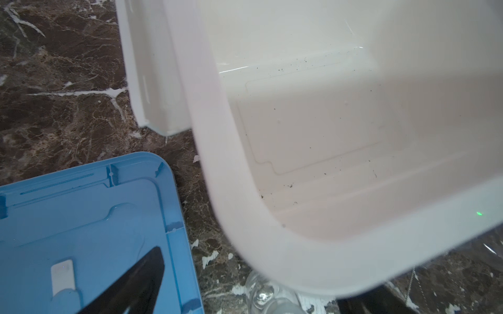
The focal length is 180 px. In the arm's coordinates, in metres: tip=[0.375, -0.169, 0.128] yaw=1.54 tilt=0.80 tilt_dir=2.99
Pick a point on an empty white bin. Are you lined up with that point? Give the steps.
Empty white bin: at (245, 190)
Going straight down, the gripper lands at: (231, 237)
Offset right in the image ≈ -0.006 m (measured in the arm's xy plane; from this camera angle, the point appears right of the landing spot)
Offset up in the image ≈ 0.027 m
Image right, in the arm's axes = (cos(yaw), sin(yaw)) = (cos(1.54), sin(1.54)) = (0.031, 1.000)
Image up, in the arm's axes = (-sin(yaw), cos(yaw)) = (-1.000, 0.031)
Move = offset right × image right + offset up × image up = -0.006 × (0.031, 1.000) + 0.027 × (-1.000, 0.031) = (-0.027, -0.005) m
Target = tip + move = (0.375, -0.169) + (-0.027, -0.005) = (0.348, -0.174) m
Distance to move = √((-0.027)² + (-0.005)²) = 0.027 m
Lined up (within 0.02 m)? 0.027 ≥ 0.02, so no
